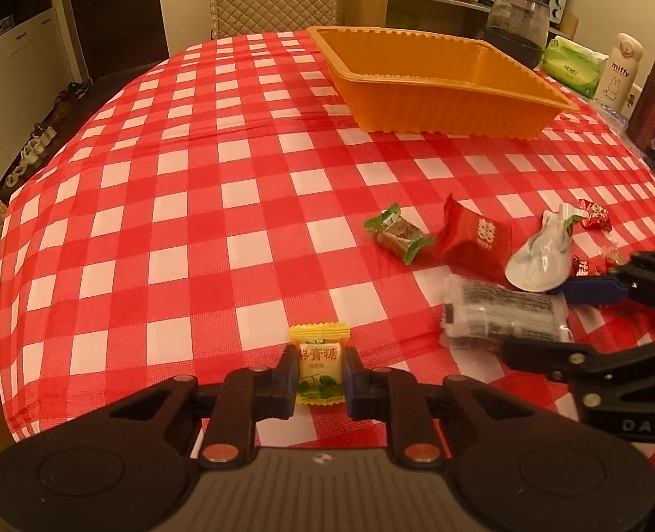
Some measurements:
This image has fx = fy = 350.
Behind pixel 475,415, at a greater camera distance, sits pixel 264,180, by 191 mm.
Behind pixel 218,193, at a greater camera distance, sits pixel 147,11, by 1663 mm.
Behind pixel 565,277, at a greater camera distance, sits pixel 176,31, by 862 mm.
